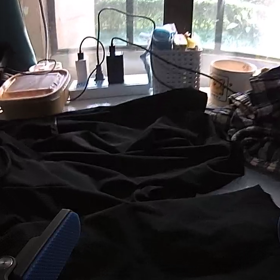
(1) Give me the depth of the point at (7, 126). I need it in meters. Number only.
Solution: 0.385
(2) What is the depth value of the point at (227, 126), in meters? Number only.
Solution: 0.347
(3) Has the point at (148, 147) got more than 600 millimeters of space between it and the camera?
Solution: No
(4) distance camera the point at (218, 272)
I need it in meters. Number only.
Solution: 0.174
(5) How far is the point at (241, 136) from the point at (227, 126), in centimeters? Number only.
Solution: 5.1
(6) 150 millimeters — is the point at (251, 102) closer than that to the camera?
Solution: No
